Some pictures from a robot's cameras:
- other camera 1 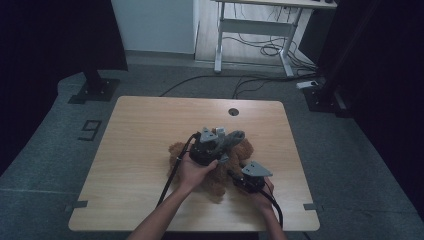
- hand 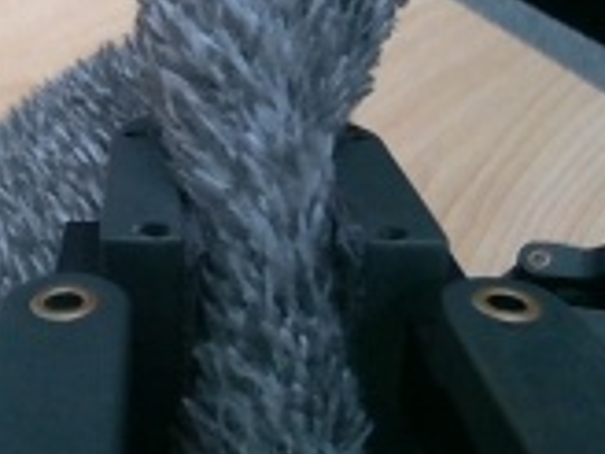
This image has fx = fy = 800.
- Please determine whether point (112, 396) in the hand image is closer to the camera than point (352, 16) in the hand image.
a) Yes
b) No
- a) Yes
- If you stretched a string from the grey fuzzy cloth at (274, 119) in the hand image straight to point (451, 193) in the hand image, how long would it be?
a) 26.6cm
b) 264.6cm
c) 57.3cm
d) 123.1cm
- a) 26.6cm
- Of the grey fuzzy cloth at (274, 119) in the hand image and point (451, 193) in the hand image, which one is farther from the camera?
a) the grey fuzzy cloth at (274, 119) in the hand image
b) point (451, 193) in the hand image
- b) point (451, 193) in the hand image
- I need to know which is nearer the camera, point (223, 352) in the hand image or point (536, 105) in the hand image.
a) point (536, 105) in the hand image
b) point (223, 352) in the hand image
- b) point (223, 352) in the hand image
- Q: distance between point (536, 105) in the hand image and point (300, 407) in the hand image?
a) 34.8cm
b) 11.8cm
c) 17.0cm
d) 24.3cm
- a) 34.8cm
